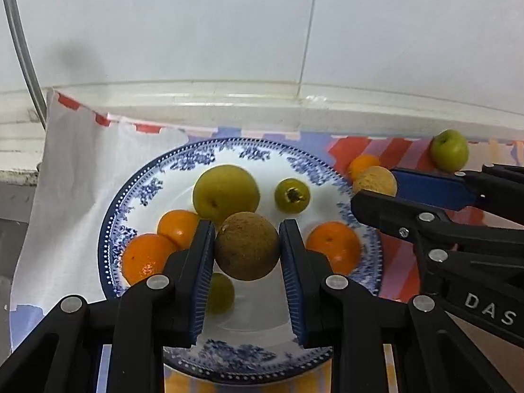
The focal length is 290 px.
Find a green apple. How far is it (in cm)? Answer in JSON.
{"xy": [448, 149], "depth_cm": 26.9}
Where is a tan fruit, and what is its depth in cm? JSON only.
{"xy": [377, 179], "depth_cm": 15.0}
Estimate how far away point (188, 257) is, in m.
0.095
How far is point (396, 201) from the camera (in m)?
0.123
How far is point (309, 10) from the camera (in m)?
0.236
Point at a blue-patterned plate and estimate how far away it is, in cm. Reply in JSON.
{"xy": [248, 344], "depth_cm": 15.4}
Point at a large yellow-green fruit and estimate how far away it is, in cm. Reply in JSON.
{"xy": [225, 190], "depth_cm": 20.3}
